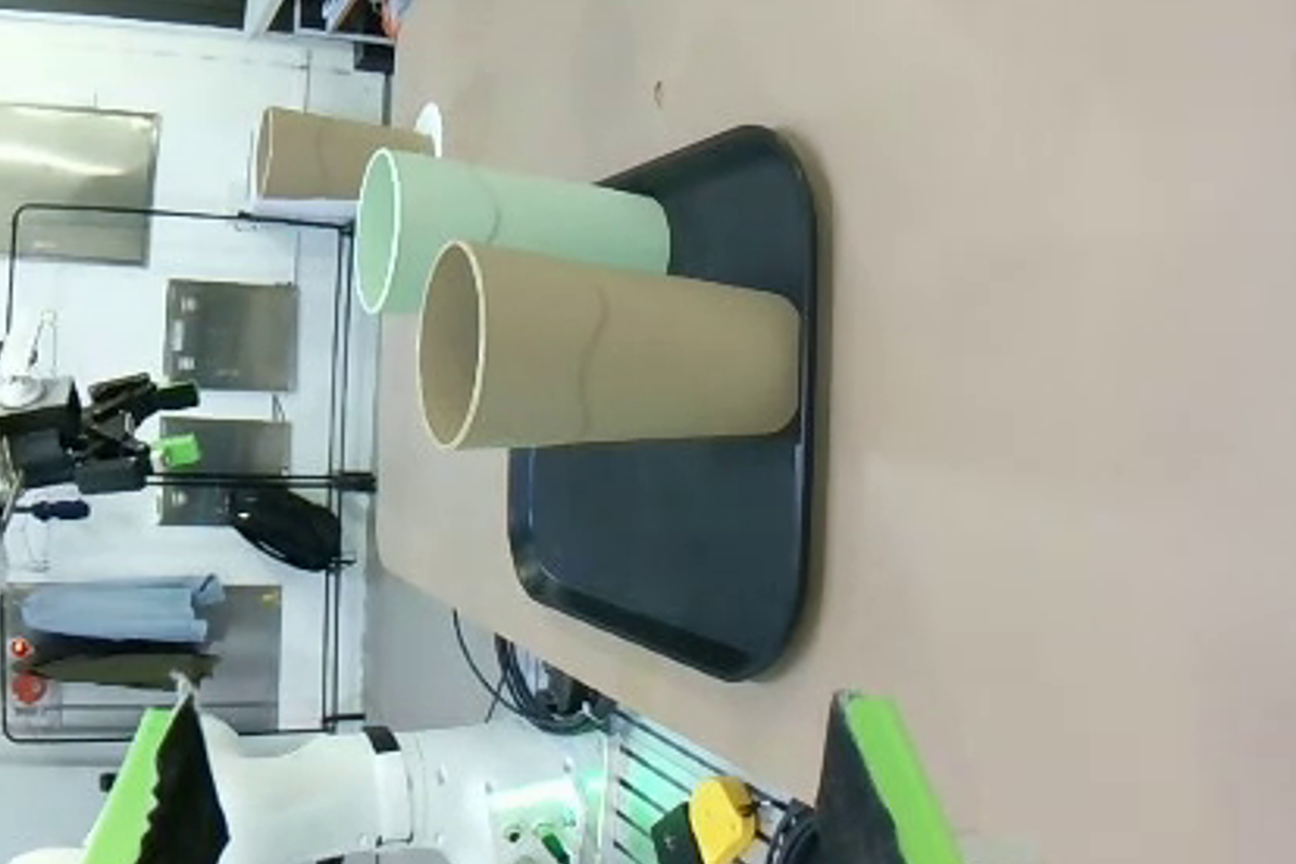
| the tan cup at (540,349) width | 2.7 in |
